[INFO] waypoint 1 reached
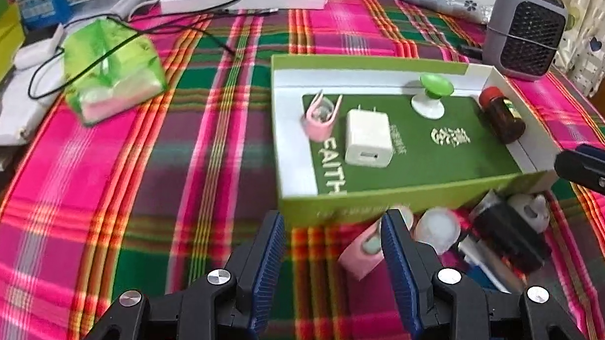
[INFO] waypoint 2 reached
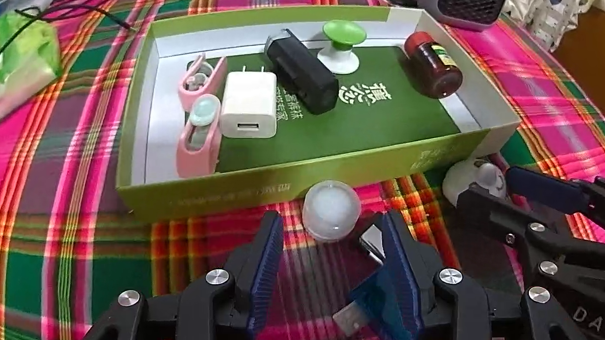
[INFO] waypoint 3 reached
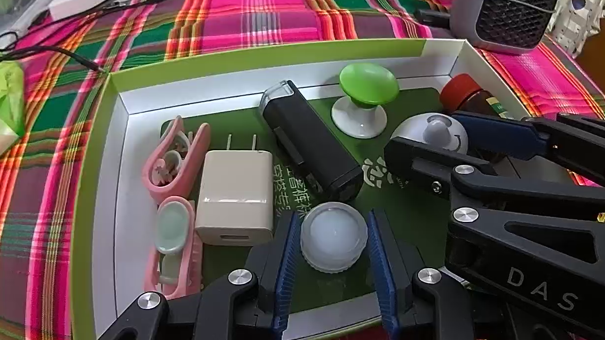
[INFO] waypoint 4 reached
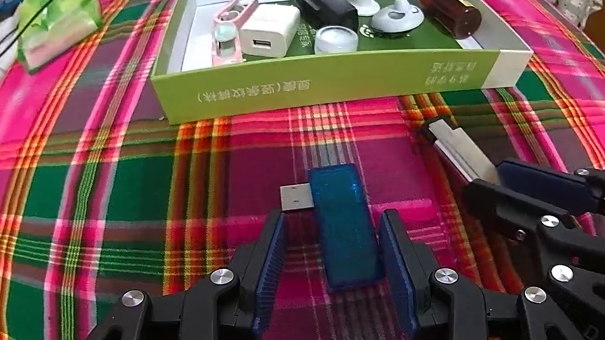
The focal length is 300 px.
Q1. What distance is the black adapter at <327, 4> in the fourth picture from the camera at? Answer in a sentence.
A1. I'd say 19.7 cm.

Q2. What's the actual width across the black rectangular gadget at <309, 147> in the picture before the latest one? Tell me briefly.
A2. Looks like 2.3 cm.

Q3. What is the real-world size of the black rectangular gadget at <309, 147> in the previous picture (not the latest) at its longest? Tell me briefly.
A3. Around 6.9 cm long.

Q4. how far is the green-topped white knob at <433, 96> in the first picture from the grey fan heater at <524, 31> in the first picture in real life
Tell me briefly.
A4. ~18.6 cm

